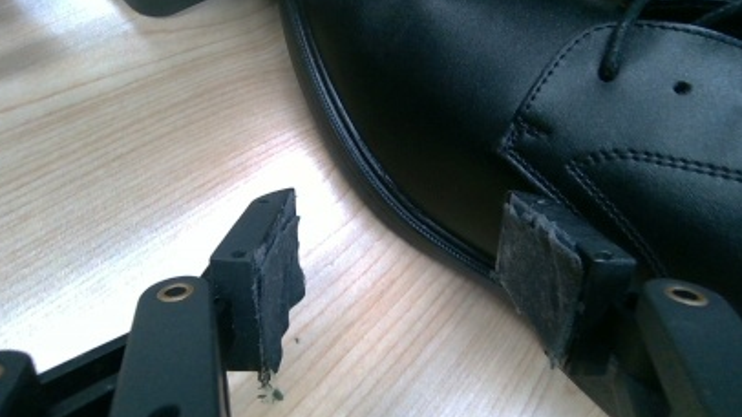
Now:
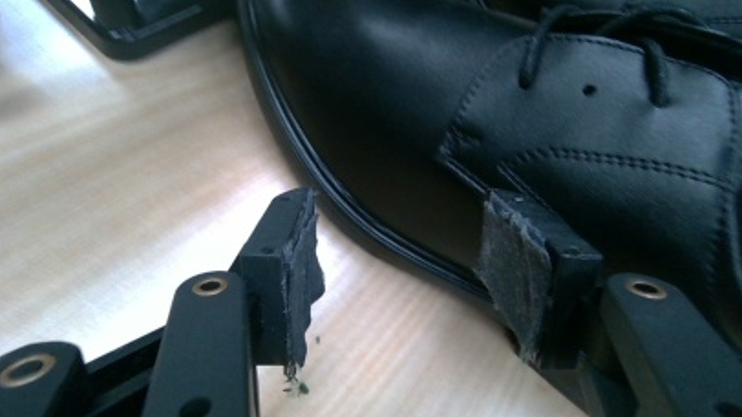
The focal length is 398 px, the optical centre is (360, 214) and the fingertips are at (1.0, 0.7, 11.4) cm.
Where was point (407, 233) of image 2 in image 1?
[448, 225]
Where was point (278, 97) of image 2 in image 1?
[318, 67]
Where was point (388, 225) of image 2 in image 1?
[429, 216]
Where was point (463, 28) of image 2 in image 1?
[537, 5]
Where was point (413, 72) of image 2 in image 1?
[476, 51]
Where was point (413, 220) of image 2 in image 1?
[458, 212]
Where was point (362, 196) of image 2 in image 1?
[404, 182]
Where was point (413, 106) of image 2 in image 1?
[474, 91]
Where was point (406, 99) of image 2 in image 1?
[466, 82]
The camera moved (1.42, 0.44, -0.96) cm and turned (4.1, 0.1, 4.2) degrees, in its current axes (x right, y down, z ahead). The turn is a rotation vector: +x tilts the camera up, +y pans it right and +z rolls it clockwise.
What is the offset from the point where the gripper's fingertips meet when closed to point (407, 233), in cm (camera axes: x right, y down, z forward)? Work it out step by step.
In image 1: (448, 225)
Lens distortion: small
With the camera's turn undone = (448, 225) rotated by (-4.1, -0.1, -4.2) degrees = (449, 247)
Disparity in x = 449 - 407 = 42 px
Pixels from centre = 449 - 360 = 89 px
Depth = (focal length × move right - pixels from centre × move ahead) / disparity = (398 × 1.42 - 89 × (-0.96)) / 42 = (565.16 - (-85.44)) / 42 = 650.6 / 42 = 15.5 cm
Right of the camera = (x - centre x) × depth / focal length = (407 - 360) × 15.5 / 398 = 1.8 cm
Down from the camera = (y - centre y) × depth / focal length = (233 - 214) × 15.5 / 398 = 0.7 cm
Offset = (right, down, depth) - fingertips = (1.8, 0.7, 15.5) - (1.0, 0.7, 11.4) = (0.8, 0.0, 4.1) cm
If I closed now, would that point be between the fingertips? no
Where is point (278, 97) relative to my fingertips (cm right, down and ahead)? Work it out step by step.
In image 1: (318, 67)
Lens distortion: small
With the camera's turn undone = (318, 67) rotated by (-4.1, -0.1, -4.2) degrees = (309, 102)
Disparity in x = 309 - 278 = 31 px
Pixels from centre = 309 - 360 = -51 px
Depth = (focal length × move right - pixels from centre × move ahead) / disparity = (398 × 1.42 - (-51) × (-0.96)) / 31 = (565.16 - 48.96) / 31 = 516.2 / 31 = 16.7 cm
Right of the camera = (x - centre x) × depth / focal length = (278 - 360) × 16.7 / 398 = -3.4 cm
Down from the camera = (y - centre y) × depth / focal length = (97 - 214) × 16.7 / 398 = -4.9 cm
Offset = (right, down, depth) - fingertips = (-3.4, -4.9, 16.7) - (1.0, 0.7, 11.4) = (-4.4, -5.6, 5.3) cm
If I closed now, would that point be between the fingertips? no
